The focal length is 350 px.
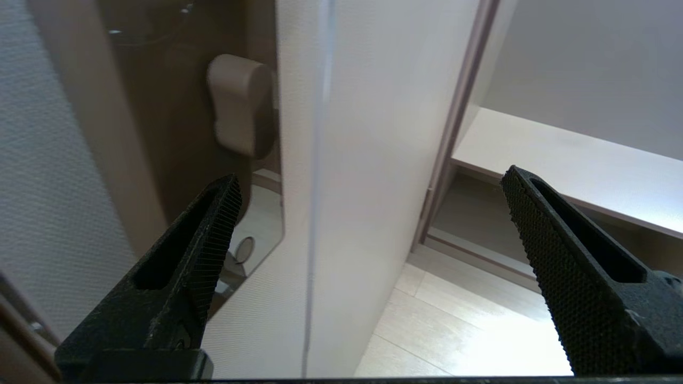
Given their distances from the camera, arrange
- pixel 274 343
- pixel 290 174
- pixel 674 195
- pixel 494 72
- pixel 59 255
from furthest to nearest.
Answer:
1. pixel 494 72
2. pixel 674 195
3. pixel 274 343
4. pixel 290 174
5. pixel 59 255

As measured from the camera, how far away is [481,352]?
1010mm

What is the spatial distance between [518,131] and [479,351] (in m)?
0.783

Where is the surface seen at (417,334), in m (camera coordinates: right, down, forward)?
(0.230, 0.418, 1.041)

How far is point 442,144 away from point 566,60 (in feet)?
2.079

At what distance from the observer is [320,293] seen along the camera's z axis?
42.4 centimetres

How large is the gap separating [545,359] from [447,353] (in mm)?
294

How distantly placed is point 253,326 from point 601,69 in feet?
4.634

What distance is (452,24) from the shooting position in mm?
610

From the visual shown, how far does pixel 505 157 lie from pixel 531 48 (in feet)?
1.463

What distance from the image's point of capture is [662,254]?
114.3 cm

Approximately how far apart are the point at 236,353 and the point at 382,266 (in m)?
0.547

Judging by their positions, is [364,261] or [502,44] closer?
[364,261]

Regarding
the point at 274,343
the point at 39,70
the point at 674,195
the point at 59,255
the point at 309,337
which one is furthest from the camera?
the point at 674,195

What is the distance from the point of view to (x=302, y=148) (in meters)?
0.255

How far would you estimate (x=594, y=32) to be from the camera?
1.130 meters

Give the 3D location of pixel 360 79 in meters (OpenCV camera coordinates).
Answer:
(0.017, -0.104, 0.310)

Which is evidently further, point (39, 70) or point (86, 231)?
point (86, 231)

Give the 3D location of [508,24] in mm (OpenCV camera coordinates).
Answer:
(582, -596, 1198)

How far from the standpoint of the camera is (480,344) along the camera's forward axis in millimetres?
1029

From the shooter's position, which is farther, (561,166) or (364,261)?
(561,166)

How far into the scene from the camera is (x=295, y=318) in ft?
1.232

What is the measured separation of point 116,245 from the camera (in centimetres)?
12.7
